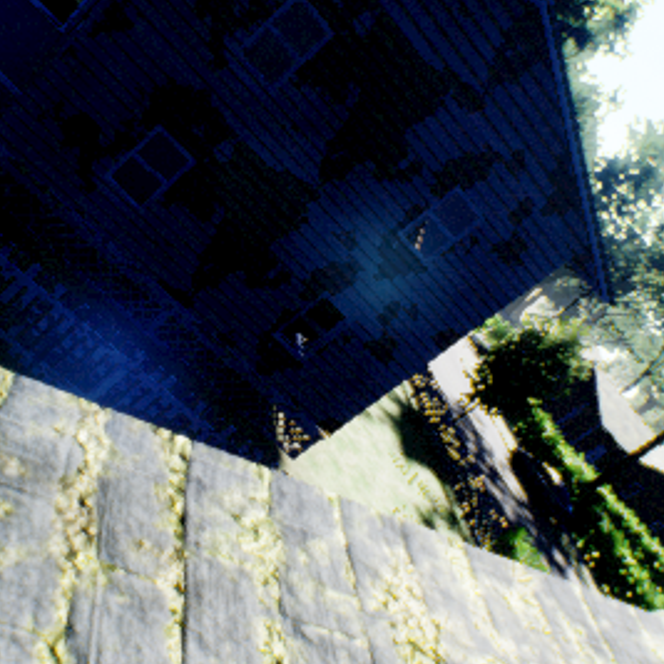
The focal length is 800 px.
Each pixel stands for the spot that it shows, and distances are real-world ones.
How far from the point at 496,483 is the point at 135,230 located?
26.8 meters

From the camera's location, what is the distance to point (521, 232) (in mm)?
17220

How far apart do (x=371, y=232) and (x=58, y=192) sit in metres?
6.39

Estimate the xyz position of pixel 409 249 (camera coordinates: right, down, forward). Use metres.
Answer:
(1.56, -1.77, 17.02)

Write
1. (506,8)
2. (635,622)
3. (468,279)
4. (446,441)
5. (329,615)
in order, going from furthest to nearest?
(446,441) > (468,279) > (506,8) > (635,622) > (329,615)

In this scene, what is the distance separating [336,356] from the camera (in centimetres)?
1812

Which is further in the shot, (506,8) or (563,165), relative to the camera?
(563,165)

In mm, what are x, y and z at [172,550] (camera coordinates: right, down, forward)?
(-551, 740, 2690)

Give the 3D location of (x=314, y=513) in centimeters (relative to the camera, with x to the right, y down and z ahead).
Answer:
(-9, 75, 332)

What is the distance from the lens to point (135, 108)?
14.6m

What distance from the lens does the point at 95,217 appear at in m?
15.5

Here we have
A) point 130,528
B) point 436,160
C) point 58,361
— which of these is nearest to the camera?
point 130,528

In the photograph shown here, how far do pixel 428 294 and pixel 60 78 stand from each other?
28.8ft

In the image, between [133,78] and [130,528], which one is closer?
[130,528]

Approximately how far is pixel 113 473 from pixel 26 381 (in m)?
0.52

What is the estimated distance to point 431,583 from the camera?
11.1 ft

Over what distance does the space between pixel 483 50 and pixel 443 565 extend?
13374mm

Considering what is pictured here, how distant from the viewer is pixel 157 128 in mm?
14816

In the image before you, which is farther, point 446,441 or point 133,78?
point 446,441

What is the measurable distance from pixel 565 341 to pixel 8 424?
33.2m

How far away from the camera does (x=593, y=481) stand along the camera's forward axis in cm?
5106

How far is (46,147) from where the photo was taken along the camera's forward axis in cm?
1466

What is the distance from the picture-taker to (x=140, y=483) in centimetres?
287
